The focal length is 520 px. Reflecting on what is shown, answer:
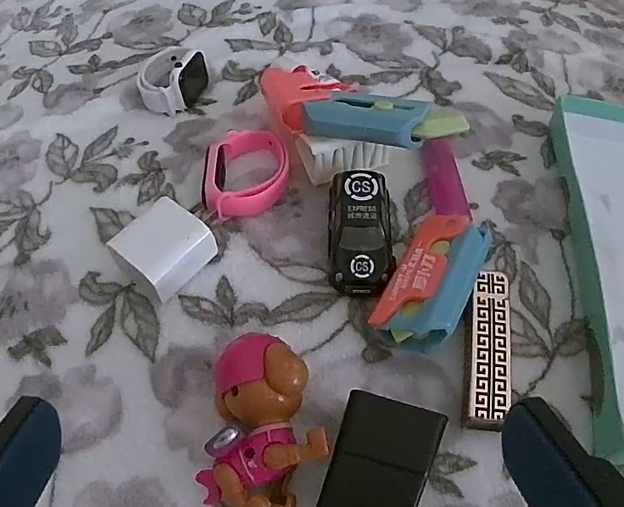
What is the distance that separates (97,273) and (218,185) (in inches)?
3.38

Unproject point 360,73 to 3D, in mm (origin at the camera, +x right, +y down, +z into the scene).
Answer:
(37, -133, 369)

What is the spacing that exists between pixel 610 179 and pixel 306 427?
25.0cm

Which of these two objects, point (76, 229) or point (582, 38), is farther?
point (582, 38)

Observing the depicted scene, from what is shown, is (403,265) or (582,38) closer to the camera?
(403,265)

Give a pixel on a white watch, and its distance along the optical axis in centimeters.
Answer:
[173, 80], 33.1 centimeters

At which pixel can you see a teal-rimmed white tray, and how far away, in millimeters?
[577,213], 266 millimeters

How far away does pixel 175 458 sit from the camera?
216 millimetres

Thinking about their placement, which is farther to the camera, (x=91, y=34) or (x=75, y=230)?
(x=91, y=34)

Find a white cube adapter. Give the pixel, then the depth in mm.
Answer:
(162, 249), 252 mm

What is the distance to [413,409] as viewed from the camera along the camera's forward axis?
199 mm

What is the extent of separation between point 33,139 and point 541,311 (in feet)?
1.173

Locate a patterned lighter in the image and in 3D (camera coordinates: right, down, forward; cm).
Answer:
[487, 351], at (8.1, 4.5, 22.8)

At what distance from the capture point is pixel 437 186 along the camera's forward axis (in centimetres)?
29.7

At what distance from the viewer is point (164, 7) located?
1.465 feet

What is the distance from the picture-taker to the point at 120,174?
319mm

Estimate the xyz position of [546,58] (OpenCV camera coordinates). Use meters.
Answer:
(0.193, -0.157, 0.374)

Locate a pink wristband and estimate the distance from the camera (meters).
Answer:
(247, 171), 0.315 meters

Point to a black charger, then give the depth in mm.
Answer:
[382,461], 190 mm

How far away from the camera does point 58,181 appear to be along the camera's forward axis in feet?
1.038

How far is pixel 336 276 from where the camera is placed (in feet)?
0.845

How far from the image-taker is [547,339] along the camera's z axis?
0.808 ft

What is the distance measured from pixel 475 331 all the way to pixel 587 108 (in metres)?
0.191
